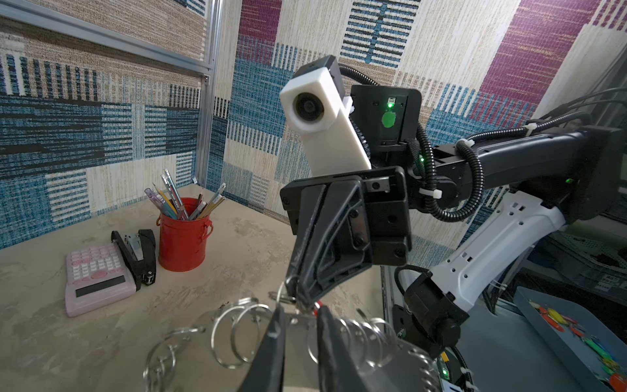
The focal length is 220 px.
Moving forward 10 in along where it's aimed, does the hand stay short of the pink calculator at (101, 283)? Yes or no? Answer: No
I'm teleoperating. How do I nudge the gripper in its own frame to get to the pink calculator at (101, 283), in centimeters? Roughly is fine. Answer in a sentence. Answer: The fingertips will meet the pink calculator at (101, 283) after a gripper-frame move of 33 cm left, 21 cm down and 21 cm forward.
